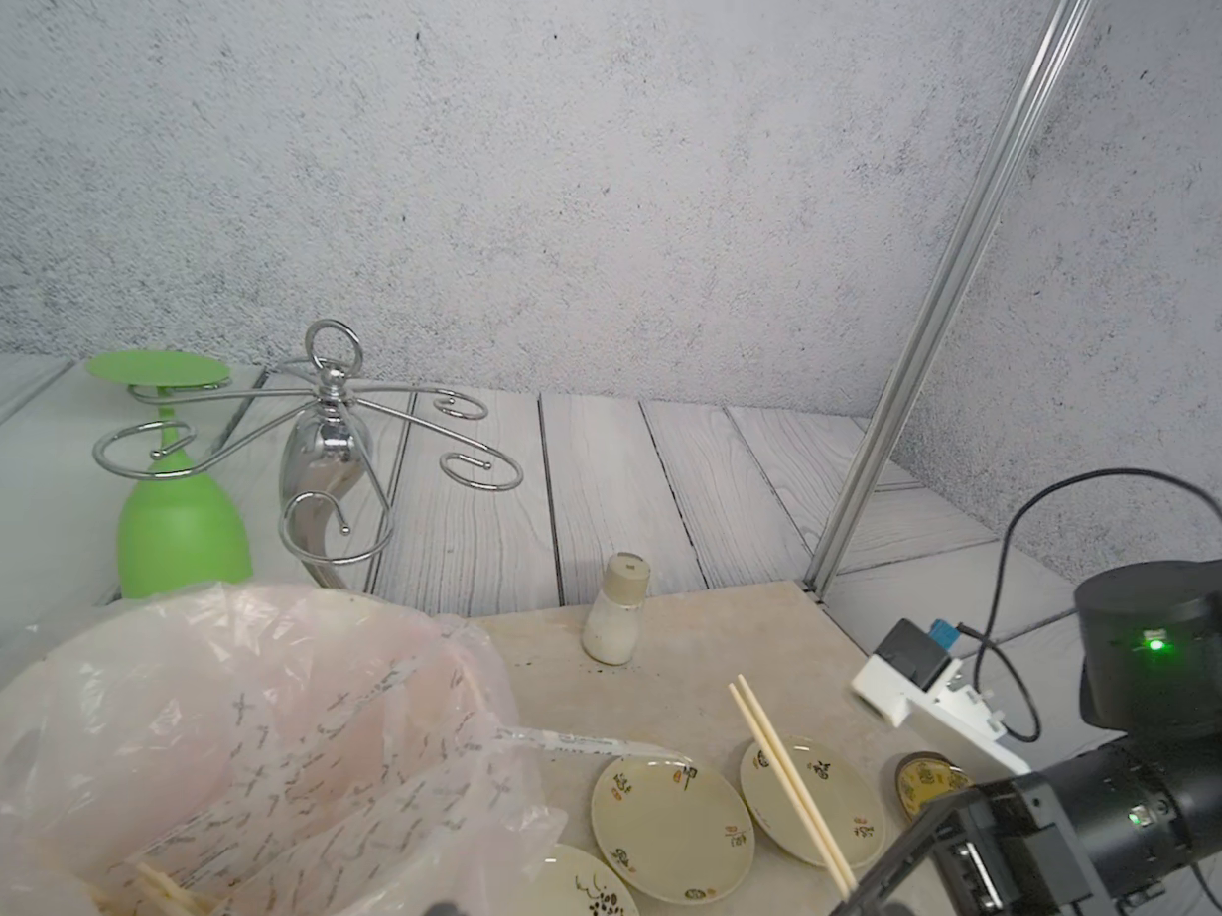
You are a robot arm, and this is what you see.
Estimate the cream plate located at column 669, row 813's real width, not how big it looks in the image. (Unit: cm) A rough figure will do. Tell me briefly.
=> The cream plate located at column 669, row 813 measures 15cm across.
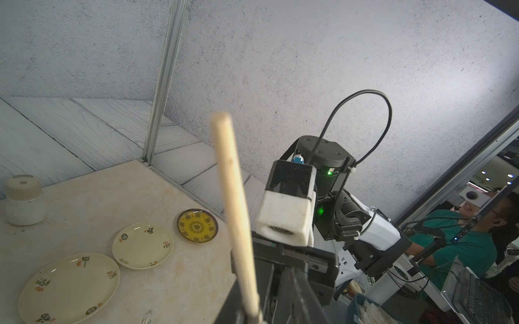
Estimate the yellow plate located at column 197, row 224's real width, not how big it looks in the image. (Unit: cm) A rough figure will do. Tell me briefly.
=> The yellow plate located at column 197, row 224 measures 15cm across.
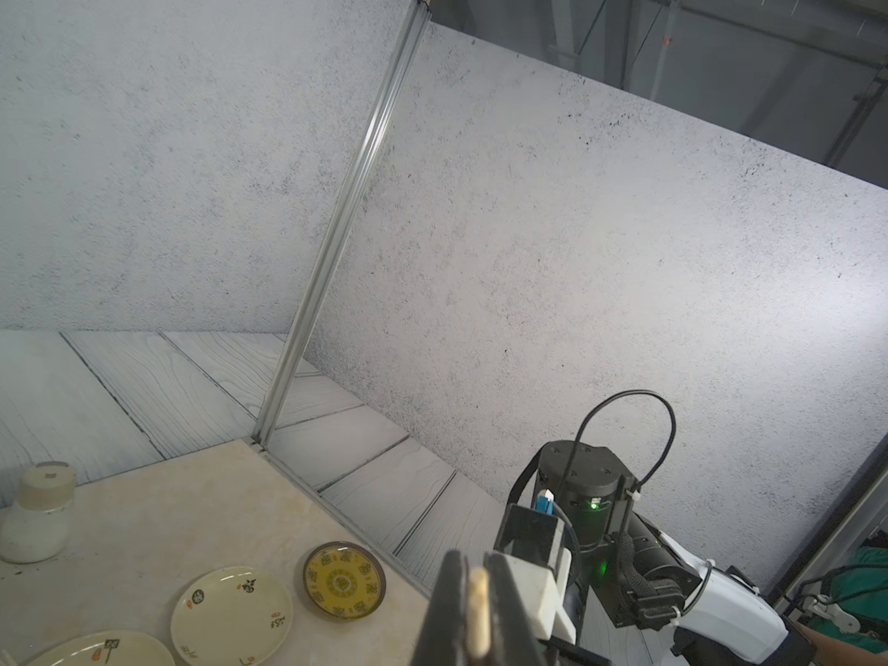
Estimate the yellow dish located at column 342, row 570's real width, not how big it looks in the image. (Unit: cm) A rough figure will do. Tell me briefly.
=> The yellow dish located at column 342, row 570 measures 15cm across.
